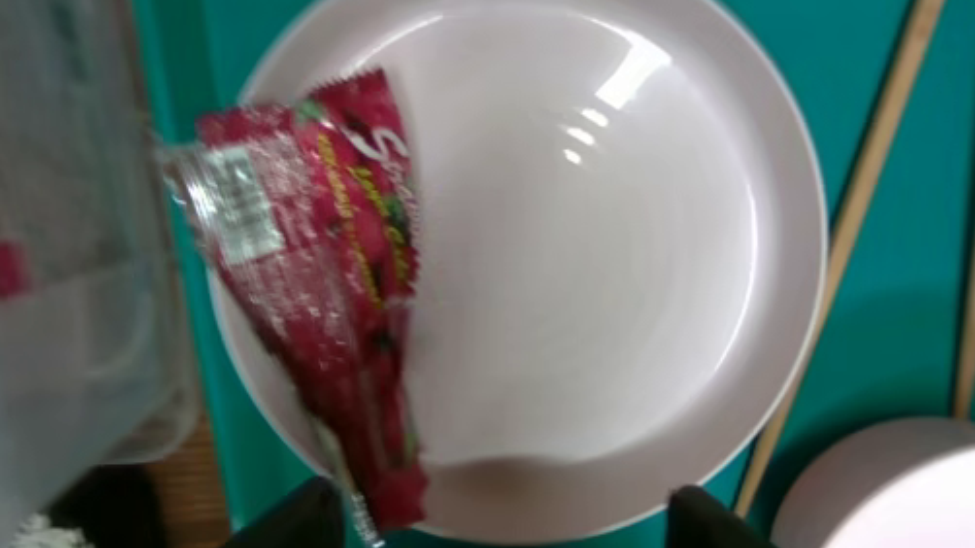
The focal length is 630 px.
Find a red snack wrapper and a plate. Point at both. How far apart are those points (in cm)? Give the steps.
Red snack wrapper: at (296, 191), depth ≈ 17.5 cm
Plate: at (624, 238), depth ≈ 20.5 cm
Gap in the image plane ≈ 9.7 cm
Depth gap = 20.5 - 17.5 = 3.0 cm
Total distance = √(gap in the image plane² + depth gap²) = √(9.7² + 3.0²) = 10.2 cm
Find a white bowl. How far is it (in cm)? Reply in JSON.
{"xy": [952, 519], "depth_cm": 21.4}
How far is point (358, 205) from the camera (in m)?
0.18
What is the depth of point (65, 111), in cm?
15.8
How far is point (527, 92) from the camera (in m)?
0.20
